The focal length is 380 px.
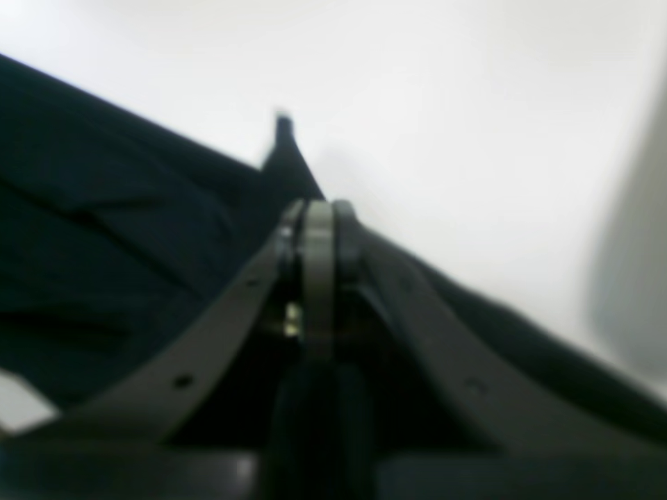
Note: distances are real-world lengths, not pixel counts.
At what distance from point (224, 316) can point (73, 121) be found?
237 mm

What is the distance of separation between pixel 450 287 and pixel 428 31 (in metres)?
0.135

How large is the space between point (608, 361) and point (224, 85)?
24.3 centimetres

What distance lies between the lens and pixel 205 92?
0.736 feet

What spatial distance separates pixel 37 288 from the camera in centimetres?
22.7

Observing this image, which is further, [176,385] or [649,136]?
[649,136]

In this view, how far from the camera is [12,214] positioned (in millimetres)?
241

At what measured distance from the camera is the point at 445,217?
0.191m

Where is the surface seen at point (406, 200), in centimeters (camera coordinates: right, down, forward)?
(3.7, -2.5, 19.5)

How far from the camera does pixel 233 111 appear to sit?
0.219 m

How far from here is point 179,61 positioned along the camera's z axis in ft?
0.755

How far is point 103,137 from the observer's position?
231mm

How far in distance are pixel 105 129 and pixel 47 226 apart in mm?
71

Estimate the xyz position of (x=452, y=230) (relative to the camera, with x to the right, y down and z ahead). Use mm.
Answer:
(59, -9, 189)

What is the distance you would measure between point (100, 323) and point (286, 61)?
0.183 meters

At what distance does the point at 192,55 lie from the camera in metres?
0.229

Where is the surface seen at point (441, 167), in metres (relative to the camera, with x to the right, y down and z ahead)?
(0.054, -0.042, 0.193)

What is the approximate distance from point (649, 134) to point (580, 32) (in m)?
0.059

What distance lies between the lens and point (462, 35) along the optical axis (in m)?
0.198

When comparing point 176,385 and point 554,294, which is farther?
point 554,294
